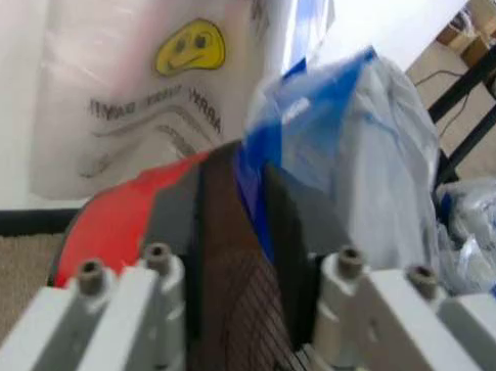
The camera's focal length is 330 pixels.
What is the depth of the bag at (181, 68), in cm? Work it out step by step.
Actual span ≈ 24.3 cm
Endpoints: (41, 68), (286, 68)
Span in pixels = 286 - 41 = 245 px
Depth = focal length × actual span / span in pixels = 330 × 24.3 / 245 = 32.7 cm
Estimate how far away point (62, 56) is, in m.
0.33
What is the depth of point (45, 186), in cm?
40.6
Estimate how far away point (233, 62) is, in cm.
41.5
